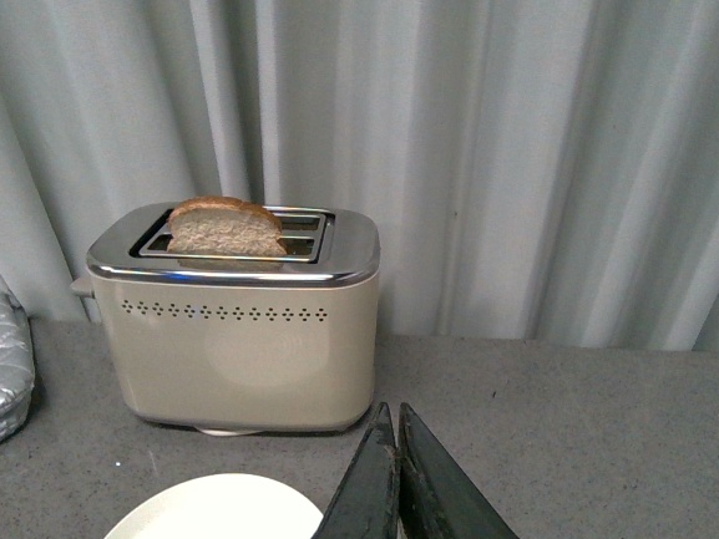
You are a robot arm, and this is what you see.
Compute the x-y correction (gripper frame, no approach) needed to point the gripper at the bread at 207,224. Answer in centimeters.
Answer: The alignment correction needed for the bread at 207,224 in gripper coordinates is 11.7 centimeters left and 7.7 centimeters down.
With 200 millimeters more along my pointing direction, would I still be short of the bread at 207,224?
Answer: Yes
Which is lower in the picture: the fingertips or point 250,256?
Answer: In the picture, the fingertips appear lower than point 250,256.
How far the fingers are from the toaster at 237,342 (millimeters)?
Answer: 332 millimeters in a straight line.
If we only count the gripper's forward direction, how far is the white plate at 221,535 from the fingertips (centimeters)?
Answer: That'd be 17.1 centimeters.
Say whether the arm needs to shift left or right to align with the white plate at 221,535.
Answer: Left, as far as I can tell.
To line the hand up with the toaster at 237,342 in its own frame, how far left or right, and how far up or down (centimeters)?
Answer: The alignment correction needed for the toaster at 237,342 in the tool frame is 9.5 centimeters left and 16.8 centimeters down.
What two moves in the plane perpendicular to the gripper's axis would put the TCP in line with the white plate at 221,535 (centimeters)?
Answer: It's 10.3 centimeters left and 28.6 centimeters down in the gripper's frame.
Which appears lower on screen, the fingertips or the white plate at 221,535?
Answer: In the photo, the white plate at 221,535 appears lower than the fingertips.
